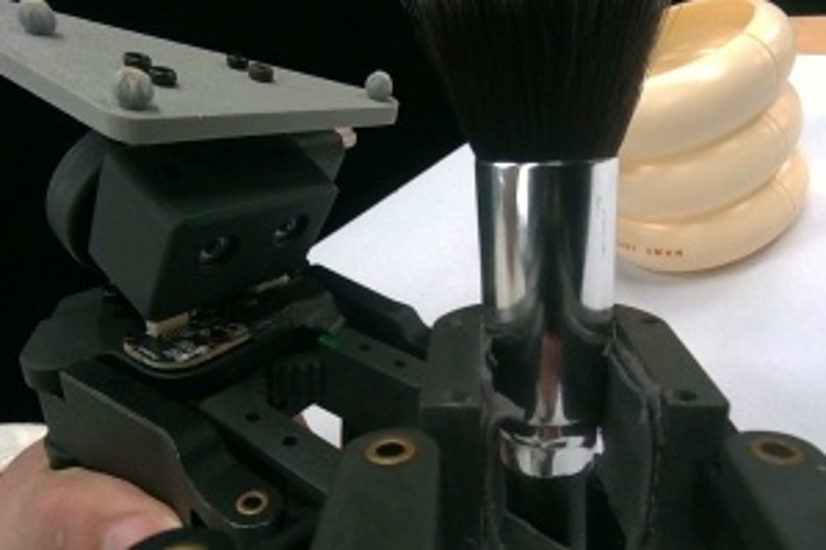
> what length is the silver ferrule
about 4cm
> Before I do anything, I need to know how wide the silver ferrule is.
about 2cm
